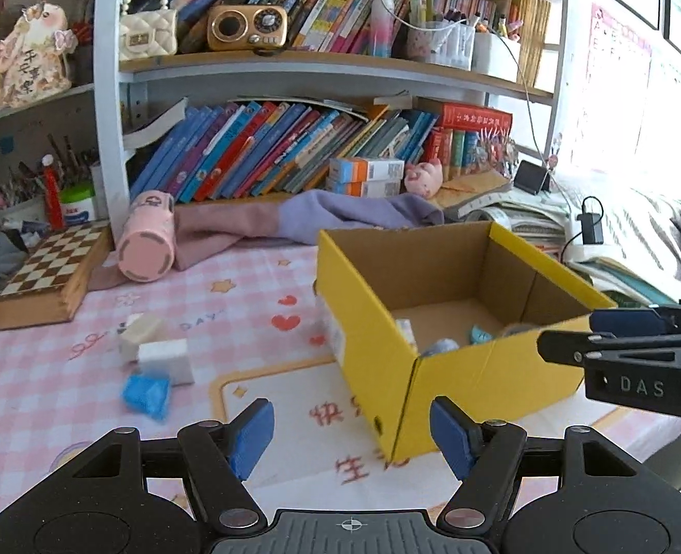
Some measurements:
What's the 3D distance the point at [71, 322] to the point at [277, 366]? 30.1 centimetres.
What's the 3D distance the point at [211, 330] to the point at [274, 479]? 21.2 centimetres.
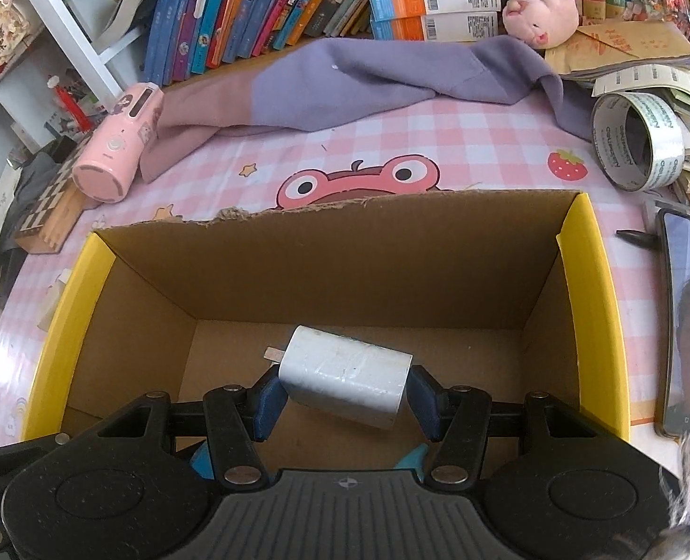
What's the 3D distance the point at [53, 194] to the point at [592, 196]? 67.9 centimetres.
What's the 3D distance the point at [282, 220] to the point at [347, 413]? 7.8 centimetres.
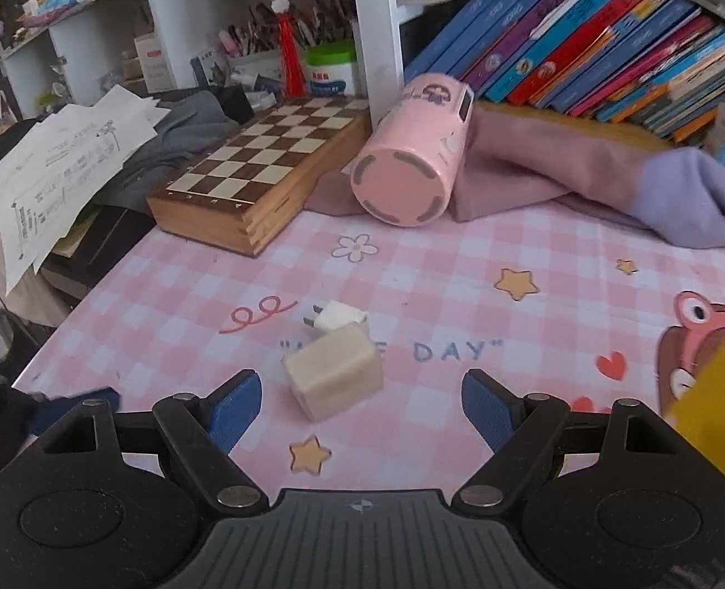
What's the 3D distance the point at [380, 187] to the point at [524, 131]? 16.3 centimetres.
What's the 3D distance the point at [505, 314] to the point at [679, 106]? 37.1 centimetres.
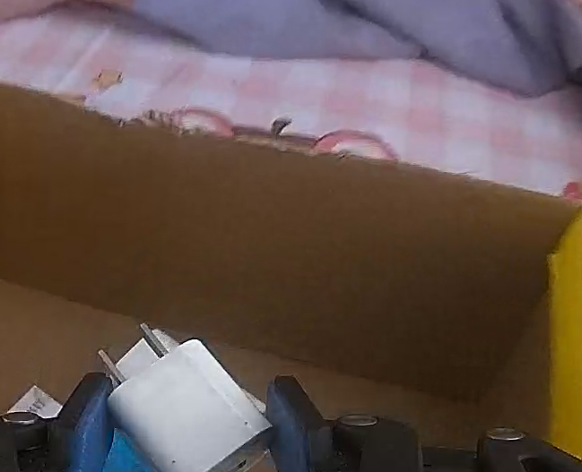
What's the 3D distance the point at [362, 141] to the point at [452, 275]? 18.1 centimetres.
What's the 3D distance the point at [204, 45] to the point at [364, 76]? 10.8 centimetres.
